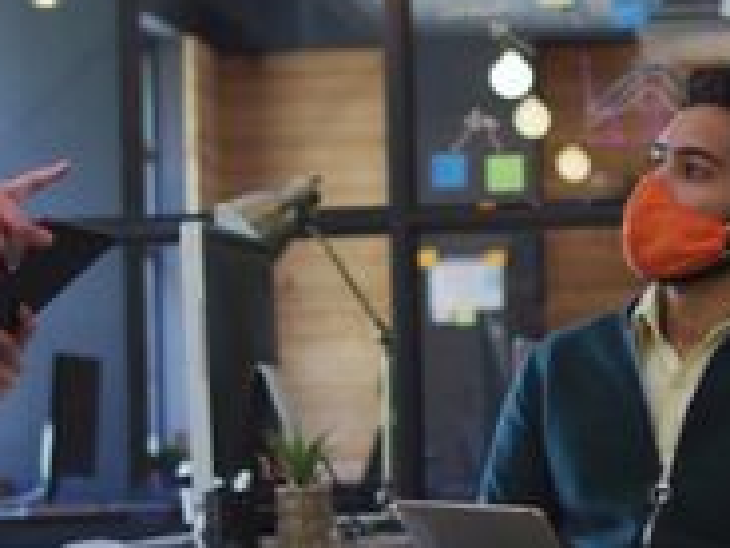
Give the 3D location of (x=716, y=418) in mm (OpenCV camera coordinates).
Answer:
(414, 172, 2611)

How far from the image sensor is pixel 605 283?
481cm

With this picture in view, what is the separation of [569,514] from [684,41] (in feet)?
7.33

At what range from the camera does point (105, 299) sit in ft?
18.3

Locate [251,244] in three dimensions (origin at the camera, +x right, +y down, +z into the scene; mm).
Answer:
(-163, -44, 3331)

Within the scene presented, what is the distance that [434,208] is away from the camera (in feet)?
15.5

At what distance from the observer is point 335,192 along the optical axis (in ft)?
16.3

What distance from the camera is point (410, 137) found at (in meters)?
4.73

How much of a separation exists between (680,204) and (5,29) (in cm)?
325

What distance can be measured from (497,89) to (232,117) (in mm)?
1112

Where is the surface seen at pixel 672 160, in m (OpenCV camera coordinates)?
(0.39, -0.14, 2.78)

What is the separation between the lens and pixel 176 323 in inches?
201

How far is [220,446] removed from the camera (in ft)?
10.2

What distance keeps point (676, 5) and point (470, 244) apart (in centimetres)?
68

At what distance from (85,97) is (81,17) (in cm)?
24

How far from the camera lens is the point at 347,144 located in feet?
16.8

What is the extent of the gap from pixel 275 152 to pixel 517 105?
2.74 ft

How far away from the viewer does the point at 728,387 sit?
2.62 m
